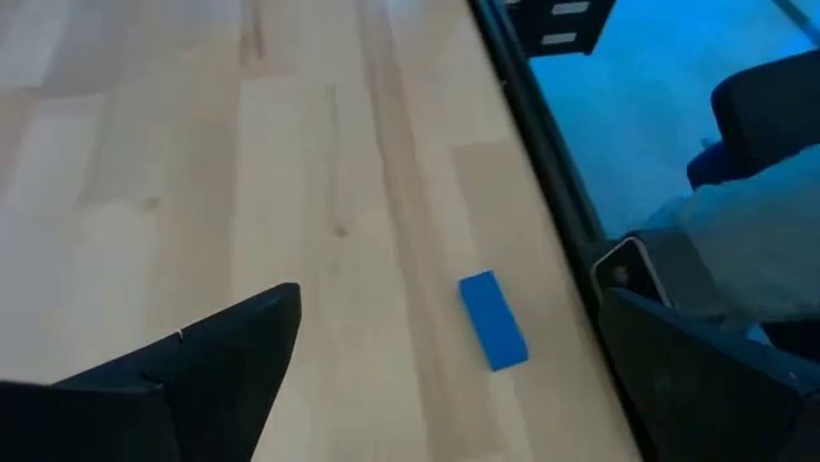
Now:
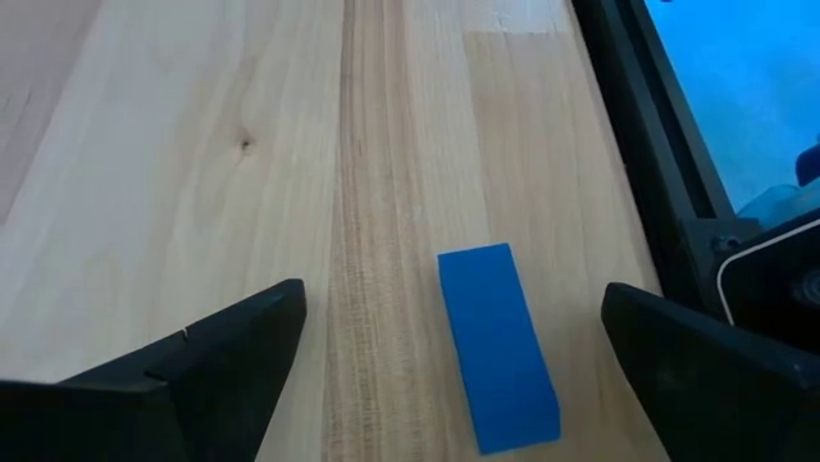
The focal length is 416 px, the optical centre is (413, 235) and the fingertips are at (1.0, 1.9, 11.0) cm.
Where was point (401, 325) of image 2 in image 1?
[447, 319]
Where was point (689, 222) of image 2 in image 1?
[582, 247]
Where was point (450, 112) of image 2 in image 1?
[450, 199]
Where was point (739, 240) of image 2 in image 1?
[602, 252]
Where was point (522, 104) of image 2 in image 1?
[490, 188]
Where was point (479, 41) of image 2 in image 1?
[459, 151]
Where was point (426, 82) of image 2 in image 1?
[433, 182]
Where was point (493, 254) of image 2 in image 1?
[485, 276]
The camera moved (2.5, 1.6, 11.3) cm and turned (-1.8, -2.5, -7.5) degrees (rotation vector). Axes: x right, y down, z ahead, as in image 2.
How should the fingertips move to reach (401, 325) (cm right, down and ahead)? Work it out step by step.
In image 1: (447, 319)
Lens distortion: small
Corrected for the turn = (447, 319) rotated by (1.8, 2.5, 7.5) degrees = (455, 311)
Shift in x = 455 - 401 = 54 px
Pixels from centre = 455 - 413 = 42 px
Depth = (focal length × move right - pixels from centre × move ahead) / shift = (416 × 2.5 - 42 × 11.3) / 54 = (1040 - 474.6) / 54 = 565.4 / 54 = 10.5 cm
Right of the camera = (x - centre x) × depth / focal length = (401 - 413) × 10.5 / 416 = -0.3 cm
Down from the camera = (y - centre y) × depth / focal length = (325 - 235) × 10.5 / 416 = 2.3 cm
From the fingertips = (right, down, depth) - fingertips = (-0.3, 2.3, 10.5) - (1.0, 1.9, 11.0) = (-1.3, 0.4, -0.5) cm
Between the fingers? yes
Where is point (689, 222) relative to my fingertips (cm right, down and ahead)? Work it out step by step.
In image 1: (582, 247)
Lens distortion: small
Corrected for the turn = (582, 247) rotated by (1.8, 2.5, 7.5) degrees = (601, 258)
Shift in x = 601 - 689 = -88 px
Pixels from centre = 601 - 413 = 188 px
Depth = (focal length × move right - pixels from centre × move ahead) / shift = (416 × 2.5 - 188 × 11.3) / (-88) = (1040 - 2124.4) / (-88) = -1084.4 / (-88) = 12.3 cm
Right of the camera = (x - centre x) × depth / focal length = (689 - 413) × 12.3 / 416 = 8.2 cm
Down from the camera = (y - centre y) × depth / focal length = (222 - 235) × 12.3 / 416 = -0.4 cm
From the fingertips = (right, down, depth) - fingertips = (8.2, -0.4, 12.3) - (1.0, 1.9, 11.0) = (7.2, -2.3, 1.3) cm
Between the fingers? no
